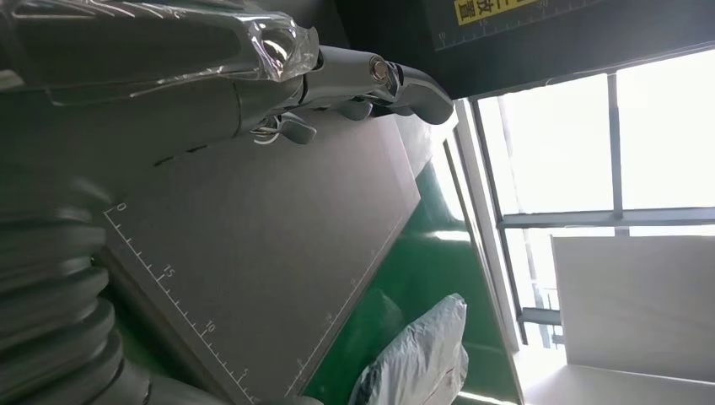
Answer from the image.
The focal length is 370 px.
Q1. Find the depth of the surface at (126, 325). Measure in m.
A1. The surface at (126, 325) sits about 0.238 metres away.

